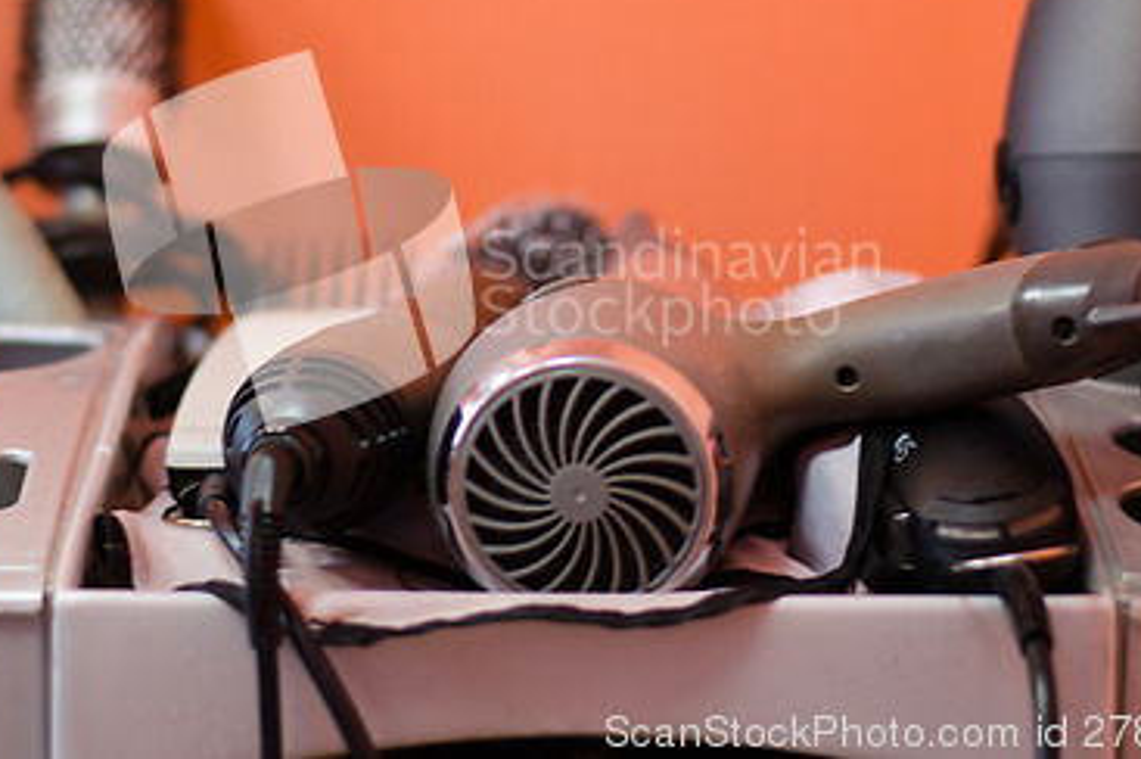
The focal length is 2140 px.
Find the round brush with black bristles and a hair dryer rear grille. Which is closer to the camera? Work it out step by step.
Round brush with black bristles: at (94, 35), depth ≈ 83.2 cm
Hair dryer rear grille: at (579, 486), depth ≈ 55.0 cm
Compare the depths: 55.0 < 83.2
Answer: hair dryer rear grille
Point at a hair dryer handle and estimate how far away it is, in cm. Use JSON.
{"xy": [983, 334], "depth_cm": 55.8}
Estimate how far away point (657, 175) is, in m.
0.912
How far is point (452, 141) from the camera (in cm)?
91.8
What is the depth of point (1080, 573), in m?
0.555
